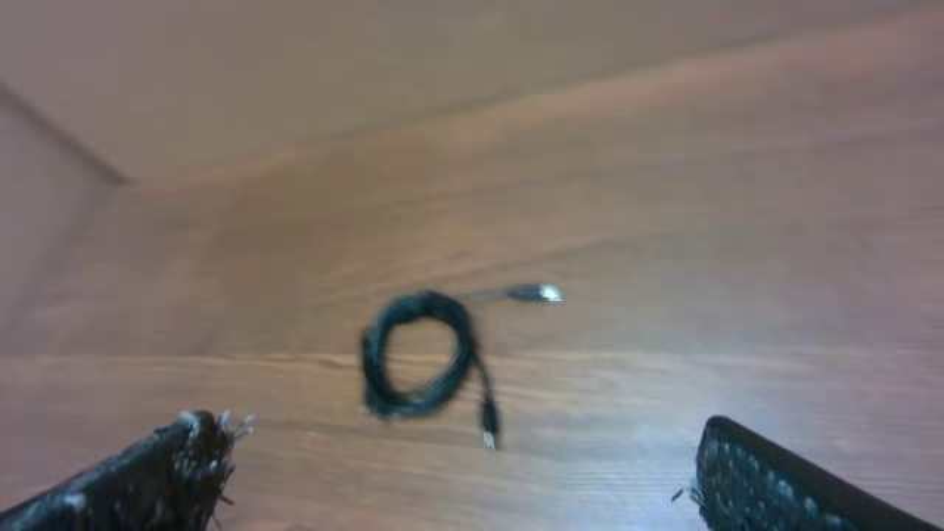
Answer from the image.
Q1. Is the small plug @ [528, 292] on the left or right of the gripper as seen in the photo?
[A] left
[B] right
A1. B

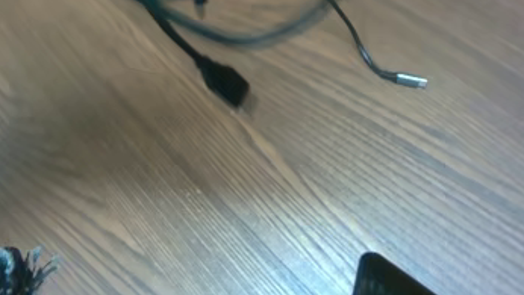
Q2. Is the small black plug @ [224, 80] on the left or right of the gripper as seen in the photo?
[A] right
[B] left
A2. A

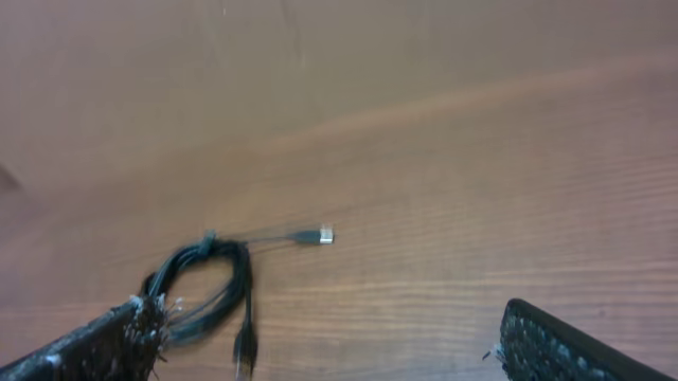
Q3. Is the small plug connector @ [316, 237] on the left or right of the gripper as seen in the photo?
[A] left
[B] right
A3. A

